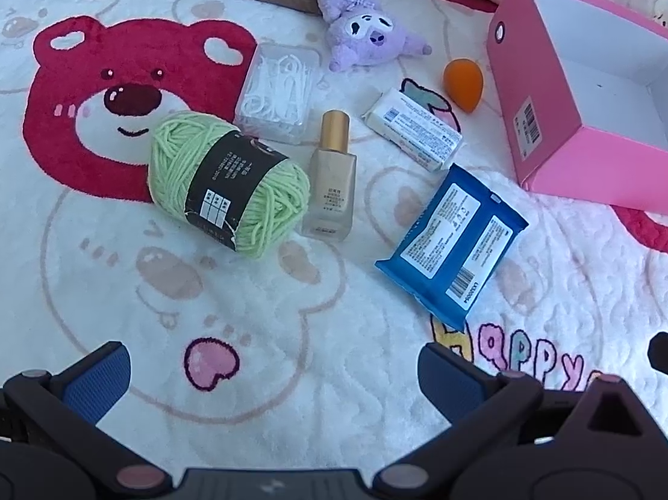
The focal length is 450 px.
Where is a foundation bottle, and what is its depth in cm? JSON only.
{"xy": [330, 177], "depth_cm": 33.8}
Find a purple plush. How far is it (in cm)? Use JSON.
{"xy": [365, 27], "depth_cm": 38.5}
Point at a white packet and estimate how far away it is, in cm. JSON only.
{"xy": [414, 129], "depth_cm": 36.7}
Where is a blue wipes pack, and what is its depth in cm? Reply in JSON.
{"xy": [453, 237], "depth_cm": 33.2}
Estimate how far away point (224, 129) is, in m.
0.306
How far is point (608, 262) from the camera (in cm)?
34.6
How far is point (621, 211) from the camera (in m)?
0.367
